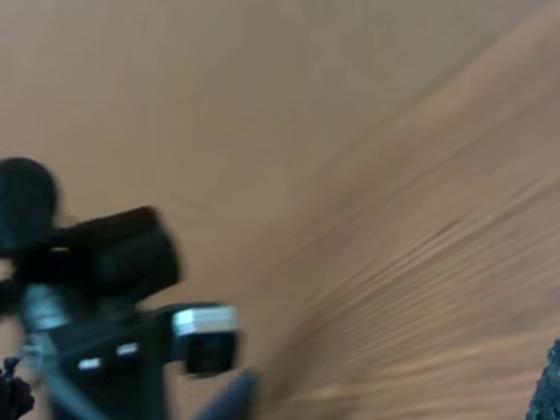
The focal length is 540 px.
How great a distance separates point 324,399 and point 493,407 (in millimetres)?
158

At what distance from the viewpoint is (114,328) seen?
0.307 meters

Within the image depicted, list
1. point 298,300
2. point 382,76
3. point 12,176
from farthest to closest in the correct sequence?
1. point 382,76
2. point 298,300
3. point 12,176

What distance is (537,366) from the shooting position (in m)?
0.287

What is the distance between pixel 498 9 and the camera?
553 mm

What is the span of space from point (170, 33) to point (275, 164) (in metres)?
0.239

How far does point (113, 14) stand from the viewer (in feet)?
2.314

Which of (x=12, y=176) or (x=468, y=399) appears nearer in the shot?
(x=468, y=399)

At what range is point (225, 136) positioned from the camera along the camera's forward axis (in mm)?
797

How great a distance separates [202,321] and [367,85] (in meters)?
0.412

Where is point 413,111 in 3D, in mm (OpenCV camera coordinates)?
(158, -116, 632)

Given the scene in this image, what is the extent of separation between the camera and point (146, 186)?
3.070ft

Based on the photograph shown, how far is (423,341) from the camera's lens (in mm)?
371

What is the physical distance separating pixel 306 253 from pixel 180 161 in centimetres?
33.0

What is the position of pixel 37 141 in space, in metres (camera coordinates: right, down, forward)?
(-0.431, -0.122, 0.943)

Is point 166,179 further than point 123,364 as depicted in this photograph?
Yes

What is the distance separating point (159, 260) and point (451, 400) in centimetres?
22.4

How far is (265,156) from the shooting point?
2.622ft

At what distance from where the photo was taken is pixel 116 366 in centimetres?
29.4

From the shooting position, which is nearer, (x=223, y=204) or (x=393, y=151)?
(x=393, y=151)

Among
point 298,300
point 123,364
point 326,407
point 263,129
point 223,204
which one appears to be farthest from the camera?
point 223,204

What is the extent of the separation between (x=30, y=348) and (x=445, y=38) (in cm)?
51.1

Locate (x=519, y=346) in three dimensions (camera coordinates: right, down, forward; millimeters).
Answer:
(135, 77, 304)
